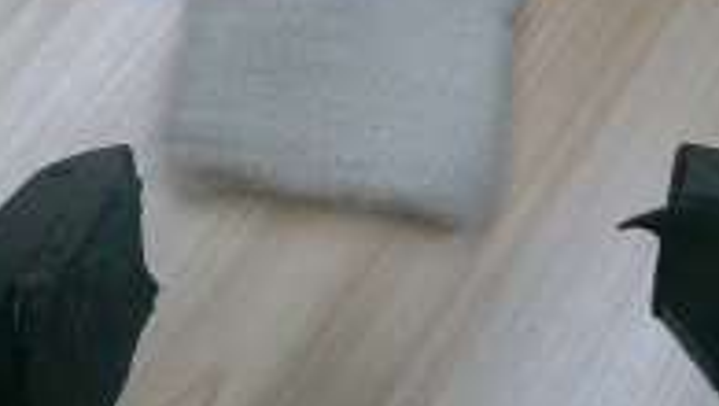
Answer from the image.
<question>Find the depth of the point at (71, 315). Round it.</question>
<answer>~3 inches.</answer>
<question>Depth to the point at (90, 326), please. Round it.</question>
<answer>~3 inches.</answer>
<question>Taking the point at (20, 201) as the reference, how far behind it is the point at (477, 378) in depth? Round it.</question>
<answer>~3 inches.</answer>
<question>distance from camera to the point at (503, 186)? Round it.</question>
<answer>~8 inches.</answer>
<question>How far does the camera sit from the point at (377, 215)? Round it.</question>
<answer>~7 inches.</answer>
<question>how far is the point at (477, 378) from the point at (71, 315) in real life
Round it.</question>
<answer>~4 inches.</answer>
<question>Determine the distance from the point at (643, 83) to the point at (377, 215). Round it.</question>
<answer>~3 inches.</answer>
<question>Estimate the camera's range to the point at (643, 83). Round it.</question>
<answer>~8 inches.</answer>
